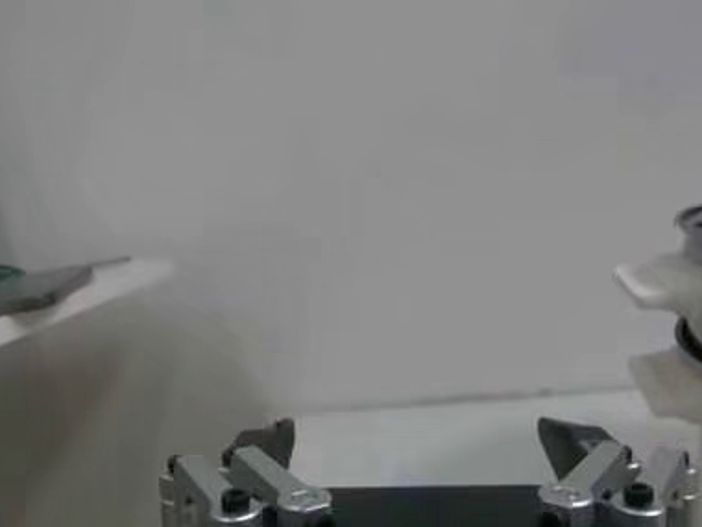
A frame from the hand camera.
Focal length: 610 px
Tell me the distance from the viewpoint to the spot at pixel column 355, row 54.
Approx. 0.654 m
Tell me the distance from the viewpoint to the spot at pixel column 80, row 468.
Approx. 0.809 m
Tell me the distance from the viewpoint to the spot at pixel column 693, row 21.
Approx. 0.583 m
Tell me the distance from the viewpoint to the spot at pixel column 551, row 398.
Approx. 0.661 m
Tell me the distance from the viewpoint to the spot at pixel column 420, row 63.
Approx. 0.643 m
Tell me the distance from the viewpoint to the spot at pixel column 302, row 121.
Approx. 0.677 m
